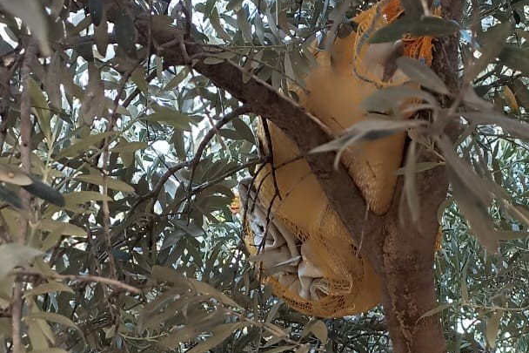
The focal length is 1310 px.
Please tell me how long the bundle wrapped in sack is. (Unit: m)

around 0.43m

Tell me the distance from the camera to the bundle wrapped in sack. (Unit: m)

around 1.79m

